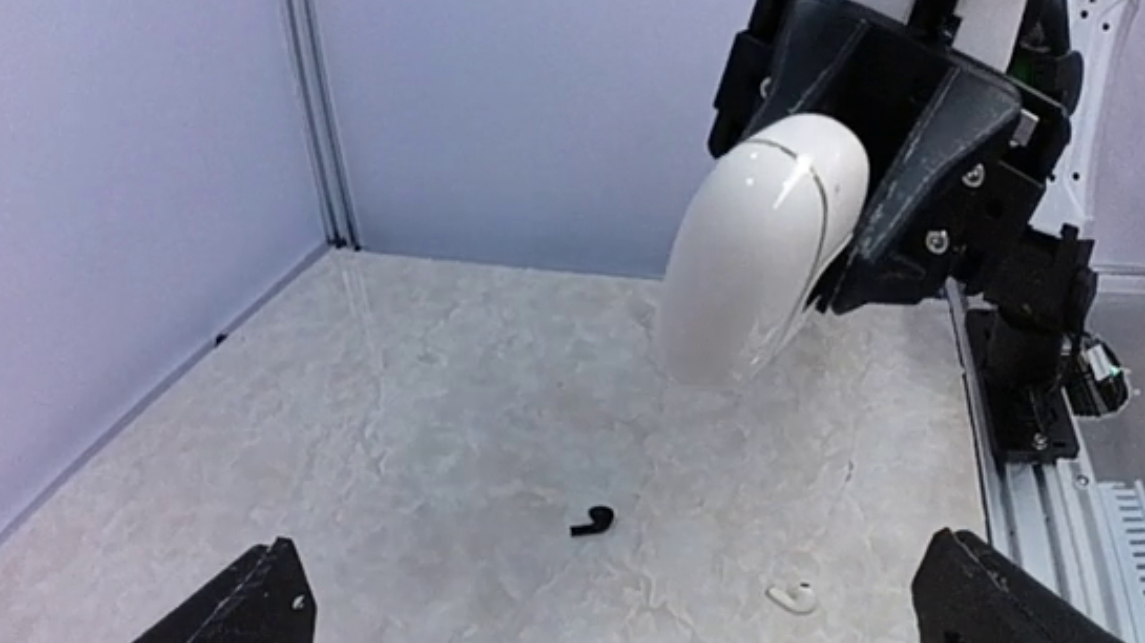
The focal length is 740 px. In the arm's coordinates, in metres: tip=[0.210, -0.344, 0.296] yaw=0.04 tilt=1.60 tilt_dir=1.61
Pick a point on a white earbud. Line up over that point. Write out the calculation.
White earbud: at (788, 599)
Where the gripper would land: below the image
Gap right in the image ≈ 0.090 m
Gap up in the image ≈ 0.200 m
Image right, in the arm's axes = (cos(yaw), sin(yaw)) = (cos(0.04), sin(0.04)) = (0.999, 0.040)
Image up, in the arm's axes = (-sin(yaw), cos(yaw)) = (-0.040, 0.999)
Move = gap right × image right + gap up × image up = 0.090 × (0.999, 0.040) + 0.200 × (-0.040, 0.999) = (0.082, 0.203) m
New position = tip + move = (0.210, -0.344) + (0.082, 0.203) = (0.292, -0.141) m
Length of the move = √(0.082² + 0.203²) = 0.219 m
Lined up to begin with (within 0.02 m)? 0.219 ≥ 0.02, so no
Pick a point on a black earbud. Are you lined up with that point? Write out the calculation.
Black earbud: at (595, 522)
Where the gripper would land: below the image
Gap right in the image ≈ -0.024 m
Gap up in the image ≈ 0.273 m
Image right, in the arm's axes = (cos(yaw), sin(yaw)) = (cos(0.04), sin(0.04)) = (0.999, 0.040)
Image up, in the arm's axes = (-sin(yaw), cos(yaw)) = (-0.040, 0.999)
Move = gap right × image right + gap up × image up = -0.024 × (0.999, 0.040) + 0.273 × (-0.040, 0.999) = (-0.035, 0.272) m
New position = tip + move = (0.210, -0.344) + (-0.035, 0.272) = (0.175, -0.072) m
Length of the move = √((-0.035)² + 0.272²) = 0.274 m
Lined up (within 0.02 m)? 0.274 ≥ 0.02, so no
